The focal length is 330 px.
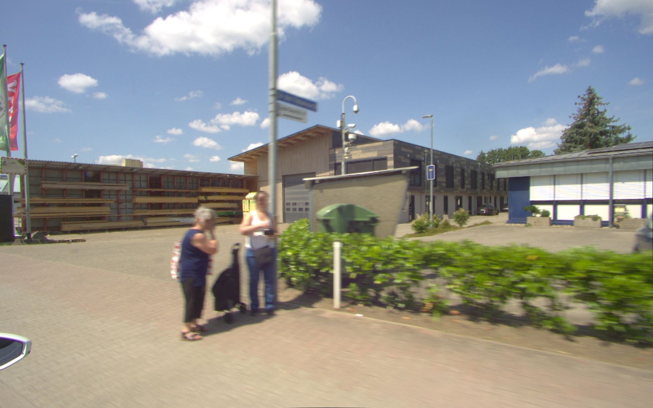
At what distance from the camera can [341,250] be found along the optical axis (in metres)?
4.81

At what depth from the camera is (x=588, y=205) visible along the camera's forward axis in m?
16.3

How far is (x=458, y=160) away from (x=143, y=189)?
1423 inches

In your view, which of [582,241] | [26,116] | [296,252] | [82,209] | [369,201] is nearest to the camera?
[296,252]

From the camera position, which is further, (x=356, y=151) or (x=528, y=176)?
(x=356, y=151)

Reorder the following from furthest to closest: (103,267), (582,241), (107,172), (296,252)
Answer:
(107,172), (582,241), (103,267), (296,252)

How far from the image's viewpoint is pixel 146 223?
1346 inches

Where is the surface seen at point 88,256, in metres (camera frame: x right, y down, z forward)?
(-6.88, 1.29, 9.65)

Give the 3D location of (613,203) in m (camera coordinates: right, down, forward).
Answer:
(13.06, -0.30, 15.25)

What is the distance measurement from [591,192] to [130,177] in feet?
122

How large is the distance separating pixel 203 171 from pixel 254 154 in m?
7.07

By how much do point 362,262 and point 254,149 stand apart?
36.7 meters

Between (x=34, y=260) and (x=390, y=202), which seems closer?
(x=390, y=202)

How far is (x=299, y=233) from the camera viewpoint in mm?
6763

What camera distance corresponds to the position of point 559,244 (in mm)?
11391

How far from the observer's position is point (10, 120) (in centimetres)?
1433

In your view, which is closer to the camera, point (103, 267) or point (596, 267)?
point (596, 267)

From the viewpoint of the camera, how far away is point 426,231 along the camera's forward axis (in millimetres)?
16217

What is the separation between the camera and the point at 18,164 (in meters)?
14.3

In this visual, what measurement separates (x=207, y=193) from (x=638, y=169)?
37.9m

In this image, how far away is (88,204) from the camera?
31.2m

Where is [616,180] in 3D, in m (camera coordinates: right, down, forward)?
(13.39, -1.32, 15.45)

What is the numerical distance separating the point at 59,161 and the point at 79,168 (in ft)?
9.58
